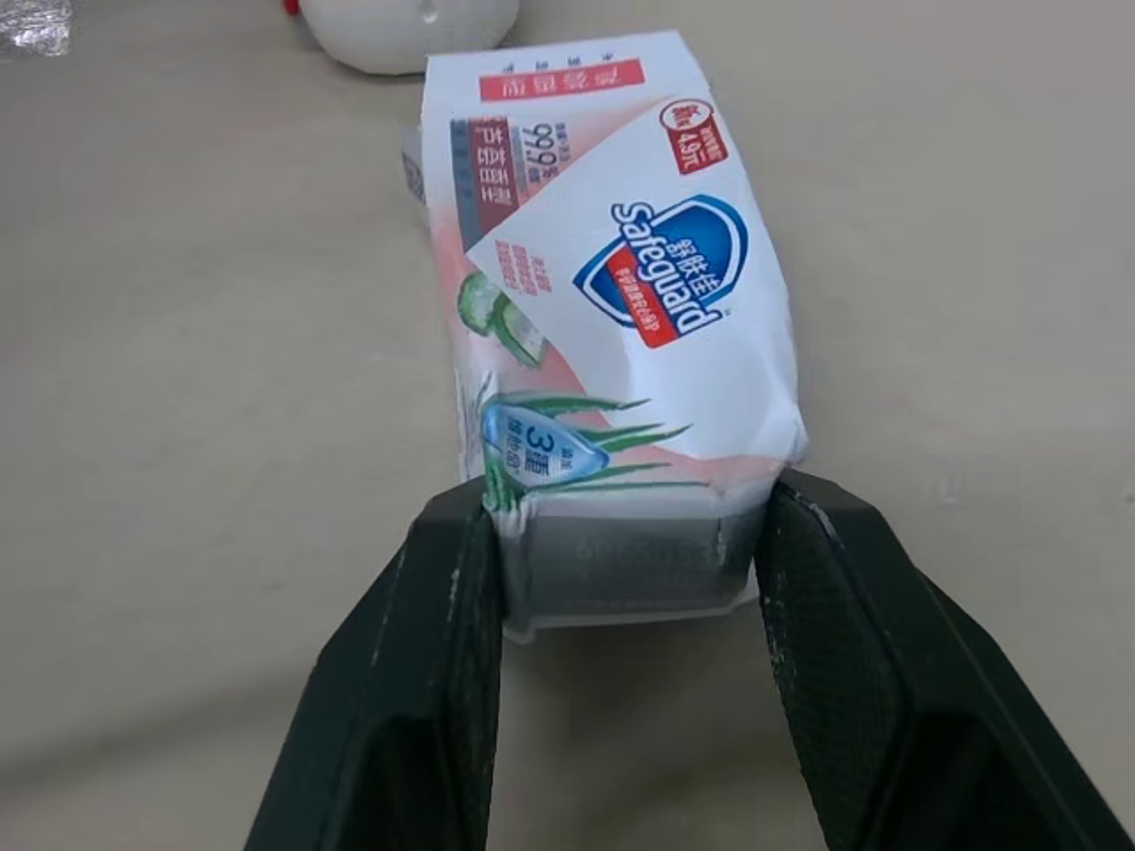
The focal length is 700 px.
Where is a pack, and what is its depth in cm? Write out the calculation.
Location: (603, 337)
Edges: (455, 357), (788, 296)
Apparent size = sqrt((788 - 455)^2 + (357 - 296)^2) = 339 px
Real size ≈ 4.8 cm
Depth = focal length * real size / apparent size = 700 * 4.8 / 339 = 9.9 cm
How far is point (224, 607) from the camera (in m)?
0.115
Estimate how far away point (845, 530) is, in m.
0.072
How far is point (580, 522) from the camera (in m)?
0.081
